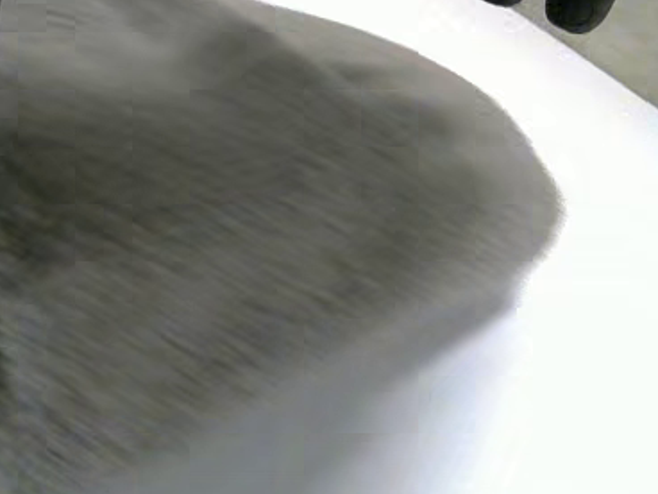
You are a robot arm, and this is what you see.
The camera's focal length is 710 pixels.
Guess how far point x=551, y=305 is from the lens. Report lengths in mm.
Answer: 407
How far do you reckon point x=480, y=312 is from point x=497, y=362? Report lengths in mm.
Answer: 28
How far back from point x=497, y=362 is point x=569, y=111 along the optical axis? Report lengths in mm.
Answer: 194
